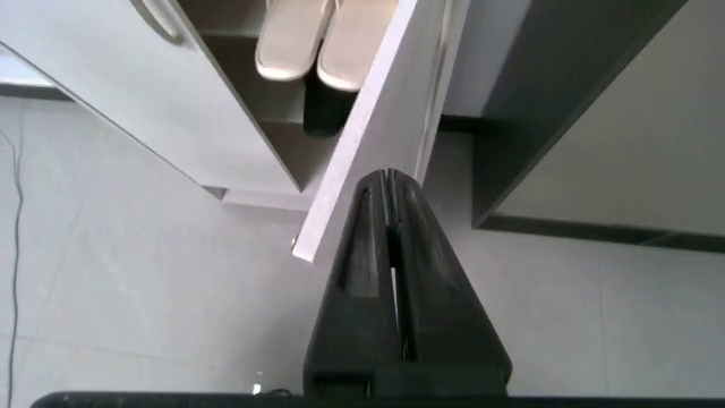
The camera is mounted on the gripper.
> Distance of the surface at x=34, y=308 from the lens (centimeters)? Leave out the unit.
107.7
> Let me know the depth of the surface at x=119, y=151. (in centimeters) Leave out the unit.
119.9
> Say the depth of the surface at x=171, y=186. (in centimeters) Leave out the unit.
115.0
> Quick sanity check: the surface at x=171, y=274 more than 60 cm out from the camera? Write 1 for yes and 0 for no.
1
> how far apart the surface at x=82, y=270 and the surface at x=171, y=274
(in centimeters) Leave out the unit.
29.0
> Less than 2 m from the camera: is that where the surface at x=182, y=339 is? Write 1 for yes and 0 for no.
1
